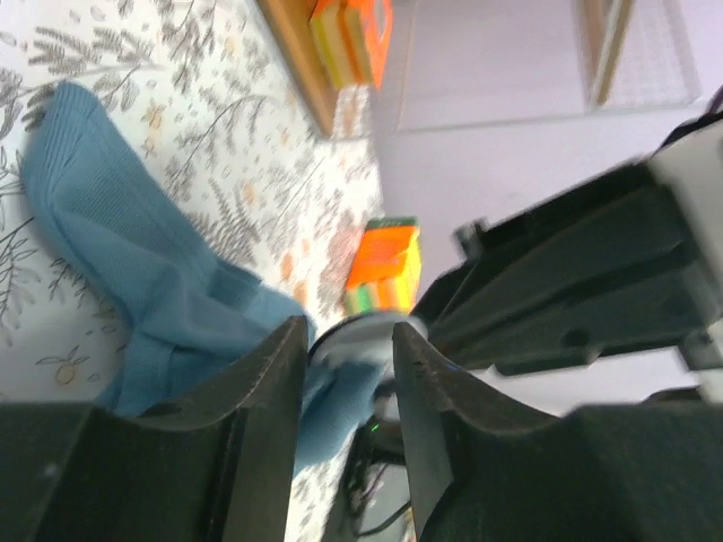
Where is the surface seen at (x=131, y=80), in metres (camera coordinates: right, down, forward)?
(-0.106, -0.094, 0.211)

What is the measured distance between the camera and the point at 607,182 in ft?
0.54

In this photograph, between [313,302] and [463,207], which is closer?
[313,302]

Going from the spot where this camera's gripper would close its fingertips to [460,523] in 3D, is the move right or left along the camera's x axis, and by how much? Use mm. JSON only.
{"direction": "right", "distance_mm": 18}

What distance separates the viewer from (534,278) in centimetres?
16.4

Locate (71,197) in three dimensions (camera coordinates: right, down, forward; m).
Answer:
(-0.112, -0.031, 0.175)

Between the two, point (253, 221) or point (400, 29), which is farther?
point (400, 29)

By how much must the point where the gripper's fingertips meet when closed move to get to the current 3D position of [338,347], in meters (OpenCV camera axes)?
(-0.004, 0.009, 0.017)

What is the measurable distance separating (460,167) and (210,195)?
19.09 inches

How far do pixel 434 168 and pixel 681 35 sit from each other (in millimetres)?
332

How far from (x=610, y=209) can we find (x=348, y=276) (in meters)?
0.39

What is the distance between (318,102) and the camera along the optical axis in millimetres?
406

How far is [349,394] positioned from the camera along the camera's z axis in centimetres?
15.9

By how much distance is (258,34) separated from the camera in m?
0.32

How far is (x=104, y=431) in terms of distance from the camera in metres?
0.04

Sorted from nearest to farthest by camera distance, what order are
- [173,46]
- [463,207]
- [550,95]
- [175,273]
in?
[175,273] < [173,46] < [550,95] < [463,207]

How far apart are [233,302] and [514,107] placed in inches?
20.19

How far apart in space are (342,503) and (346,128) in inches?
17.46

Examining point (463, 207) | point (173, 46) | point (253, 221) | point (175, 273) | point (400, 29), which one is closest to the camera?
point (175, 273)

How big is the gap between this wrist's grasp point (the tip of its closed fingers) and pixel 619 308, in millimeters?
96

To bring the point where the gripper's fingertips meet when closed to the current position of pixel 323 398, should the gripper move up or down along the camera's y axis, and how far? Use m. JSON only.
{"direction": "down", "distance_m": 0.026}

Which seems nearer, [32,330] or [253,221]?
[32,330]

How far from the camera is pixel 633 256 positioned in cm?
15.1

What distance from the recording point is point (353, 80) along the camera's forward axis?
0.42 meters

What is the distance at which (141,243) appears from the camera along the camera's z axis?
0.21 metres

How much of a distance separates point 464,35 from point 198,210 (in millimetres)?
480

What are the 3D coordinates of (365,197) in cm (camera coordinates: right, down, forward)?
(1.7, -10.6, 60.4)
